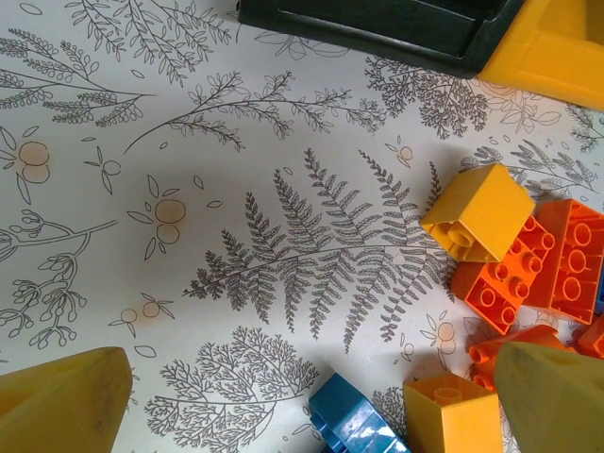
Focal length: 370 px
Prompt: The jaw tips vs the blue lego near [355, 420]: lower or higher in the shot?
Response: higher

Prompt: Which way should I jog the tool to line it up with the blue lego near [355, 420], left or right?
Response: right

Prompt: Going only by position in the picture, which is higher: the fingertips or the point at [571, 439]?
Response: the fingertips

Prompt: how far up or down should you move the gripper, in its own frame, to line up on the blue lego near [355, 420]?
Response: 6.5 cm down

